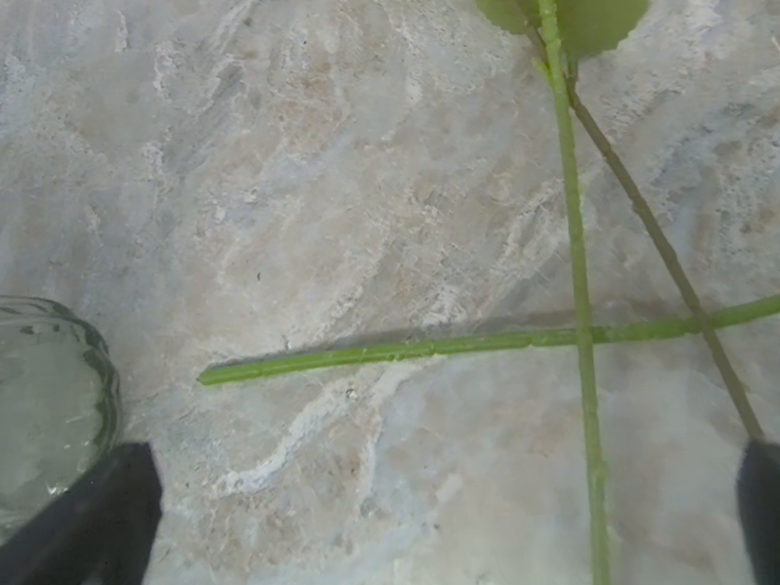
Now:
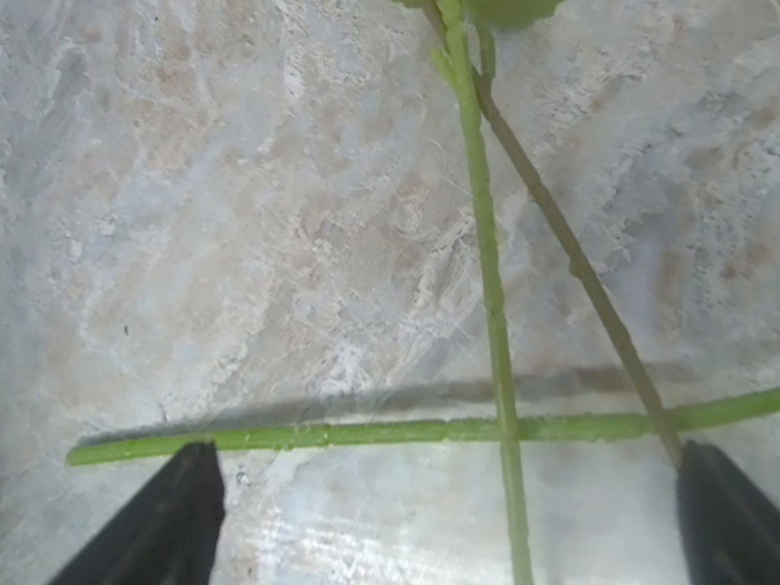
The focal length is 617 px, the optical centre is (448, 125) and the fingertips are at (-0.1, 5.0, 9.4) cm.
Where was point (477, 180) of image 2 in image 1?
[557, 159]
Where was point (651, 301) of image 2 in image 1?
[688, 249]
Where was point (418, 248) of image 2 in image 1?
[507, 212]
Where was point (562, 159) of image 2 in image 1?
[621, 147]
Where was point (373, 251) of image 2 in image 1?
[471, 214]
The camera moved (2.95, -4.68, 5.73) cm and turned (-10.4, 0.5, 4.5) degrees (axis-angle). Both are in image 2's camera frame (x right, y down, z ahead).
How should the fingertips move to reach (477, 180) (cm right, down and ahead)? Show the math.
Same point in image 1: (557, 159)
Lens distortion: small
Without the rotation = (557, 159) rotated by (10.4, -0.5, -4.5) degrees = (550, 38)
Disparity in y = 38 − 180 = -142 px
Pixels from centre = 38 − 125 = -87 px
Depth = (focal length × move down − pixels from centre × move ahead) / disparity = (617 × (-4.68) − (-87) × 5.73) / (-142) = (-2887.56 − (-498.51)) / (-142) = -2389.05 / (-142) = 16.8 cm
Right of the camera = (x − centre x) × depth / focal length = (477 − 448) × 16.8 / 617 = 0.8 cm
Down from the camera = (y − centre y) × depth / focal length = (180 − 125) × 16.8 / 617 = 1.5 cm
From the fingertips = (right, down, depth) − fingertips = (0.8, 1.5, 16.8) − (-0.1, 5.0, 9.4) = (0.9, -3.5, 7.4) cm
Would the fingertips close on that exact spot? no
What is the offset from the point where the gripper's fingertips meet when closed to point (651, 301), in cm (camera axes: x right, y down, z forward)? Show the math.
Same point in image 1: (688, 249)
Lens distortion: small
Without the rotation = (688, 249) rotated by (10.4, -0.5, -4.5) degrees = (682, 117)
Disparity in y = 117 − 301 = -184 px
Pixels from centre = 117 − 125 = -8 px
Depth = (focal length × move down − pixels from centre × move ahead) / disparity = (617 × (-4.68) − (-8) × 5.73) / (-184) = (-2887.56 − (-45.84)) / (-184) = -2841.72 / (-184) = 15.4 cm
Right of the camera ≈ 5.1 cm
Down from the camera ≈ 4.1 cm
From the fingertips = (right, down, depth) − fingertips = (5.1, 4.1, 15.4) − (-0.1, 5.0, 9.4) = (5.2, -0.9, 6.0) cm
Would the fingertips close on that exact spot? no
